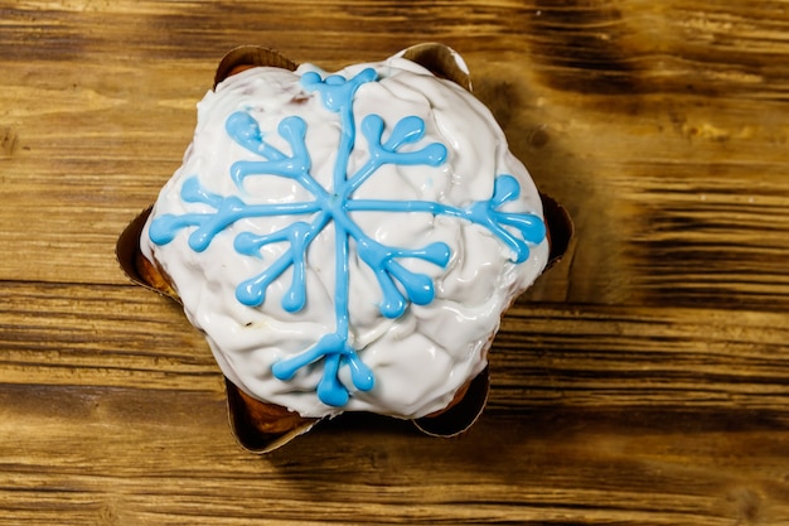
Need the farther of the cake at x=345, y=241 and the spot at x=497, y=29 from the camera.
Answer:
The spot at x=497, y=29 is more distant.
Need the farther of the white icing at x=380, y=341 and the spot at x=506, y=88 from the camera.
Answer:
The spot at x=506, y=88 is more distant.
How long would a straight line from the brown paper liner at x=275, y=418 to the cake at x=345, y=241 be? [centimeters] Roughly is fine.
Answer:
Around 9 cm, point to point.
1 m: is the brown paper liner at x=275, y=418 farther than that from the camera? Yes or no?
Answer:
no
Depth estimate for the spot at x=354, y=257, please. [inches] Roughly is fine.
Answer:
Roughly 19 in.
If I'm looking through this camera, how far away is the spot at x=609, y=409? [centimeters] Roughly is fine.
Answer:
That's 63 cm.
